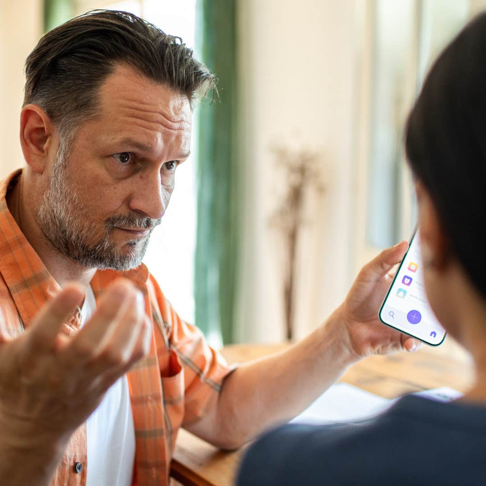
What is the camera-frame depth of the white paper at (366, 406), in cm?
137.4
